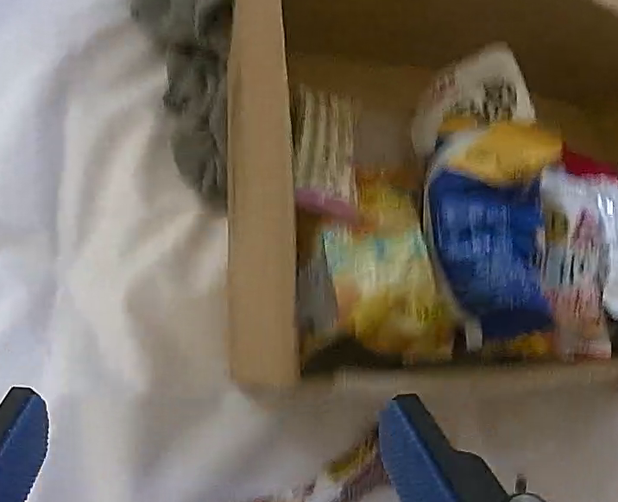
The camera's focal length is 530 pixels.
Could you tell me how far apart the surface at (450, 151) and the grey cloth seen at (192, 34) really are (cm)? Leave out the unit. 15.5
Please verify whether the lens is less than 20 cm from the grey cloth seen at (192, 34). Answer yes or no. No
So how far away from us is the surface at (545, 304) in this picture (cm)? Leave out the unit. 19.7
What's the depth to the surface at (264, 346) (cm)? Leave out the unit. 16.8
For this photo, is the surface at (327, 359) or the surface at (608, 33) closer to the camera? surface at (327, 359)
Can you tell how far the surface at (430, 336) is from the camera (cm)? Leave out the unit. 22.2
